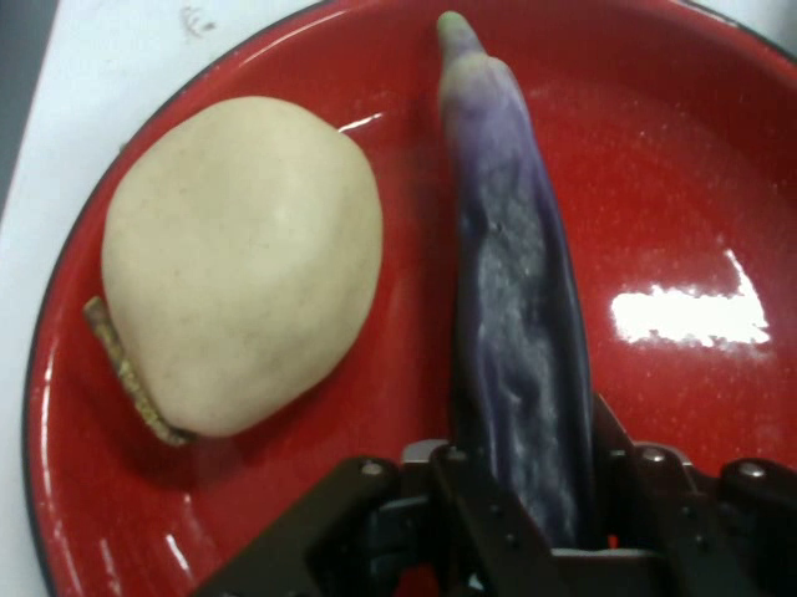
I'm about to grab the potato. How wide is it? I need it in inches. Number only.
3.3
Ranking the red plate and the eggplant by distance from the camera, which comes out farther?
red plate
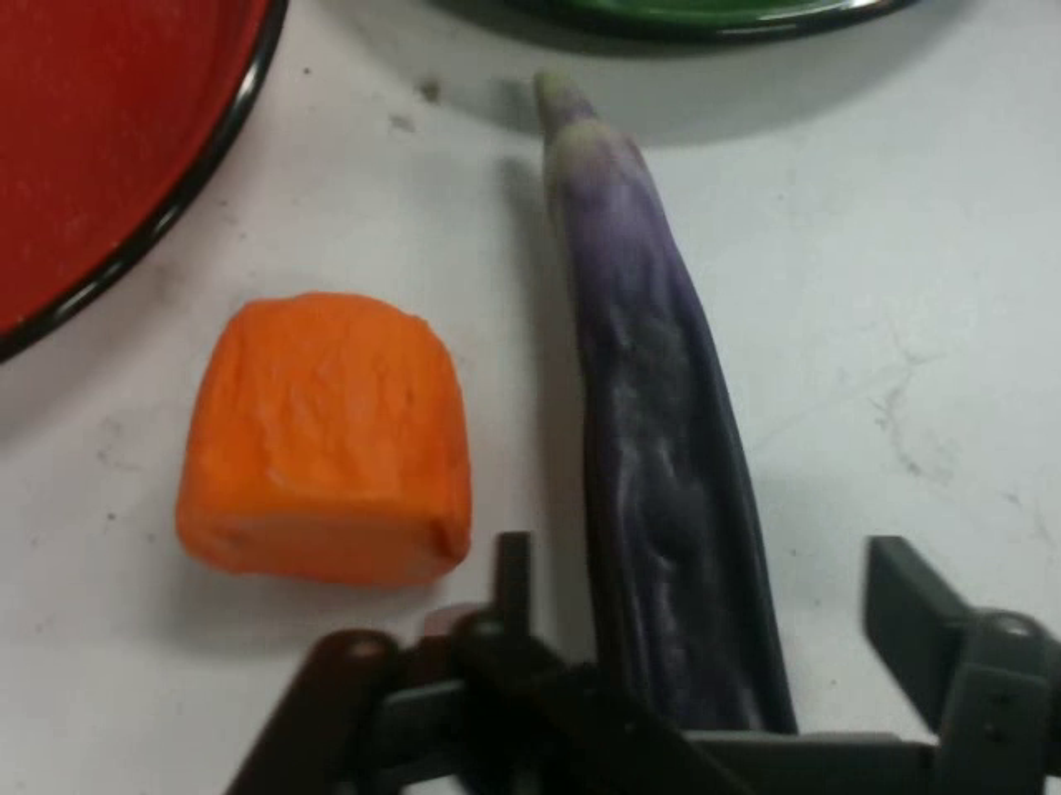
Ranking the table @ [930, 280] and the eggplant by distance from the camera, which comes out farther?
table
